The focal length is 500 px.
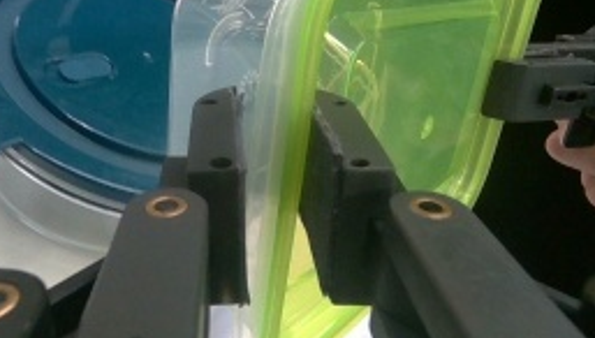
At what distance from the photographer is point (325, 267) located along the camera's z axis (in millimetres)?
93

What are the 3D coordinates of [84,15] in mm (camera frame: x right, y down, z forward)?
(-95, -69, 211)

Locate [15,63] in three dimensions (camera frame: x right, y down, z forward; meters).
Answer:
(-0.105, -0.039, 0.173)

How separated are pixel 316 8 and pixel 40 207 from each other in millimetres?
124

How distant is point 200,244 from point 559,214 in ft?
4.061

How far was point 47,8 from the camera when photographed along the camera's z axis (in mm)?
200

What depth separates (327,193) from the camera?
9.0 centimetres

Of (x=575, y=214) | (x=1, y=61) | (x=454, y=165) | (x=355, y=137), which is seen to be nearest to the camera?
(x=355, y=137)

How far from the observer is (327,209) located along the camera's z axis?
0.296 feet

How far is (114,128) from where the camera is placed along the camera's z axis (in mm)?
178

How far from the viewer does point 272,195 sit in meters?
0.105

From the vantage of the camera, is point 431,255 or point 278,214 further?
point 278,214

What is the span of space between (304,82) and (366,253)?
0.034 m

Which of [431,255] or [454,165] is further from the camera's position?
[454,165]

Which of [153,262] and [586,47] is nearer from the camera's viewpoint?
[153,262]

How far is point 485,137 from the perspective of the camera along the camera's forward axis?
214mm

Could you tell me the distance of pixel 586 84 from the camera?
8.06 inches

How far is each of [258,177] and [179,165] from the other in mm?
20

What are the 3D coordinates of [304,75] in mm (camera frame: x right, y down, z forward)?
(1, -18, 98)

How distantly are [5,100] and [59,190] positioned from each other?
37 millimetres

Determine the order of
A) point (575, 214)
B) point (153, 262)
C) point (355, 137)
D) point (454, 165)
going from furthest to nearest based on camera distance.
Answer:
point (575, 214) → point (454, 165) → point (355, 137) → point (153, 262)

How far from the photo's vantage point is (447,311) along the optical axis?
0.202 ft

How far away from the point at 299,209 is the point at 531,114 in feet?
0.448
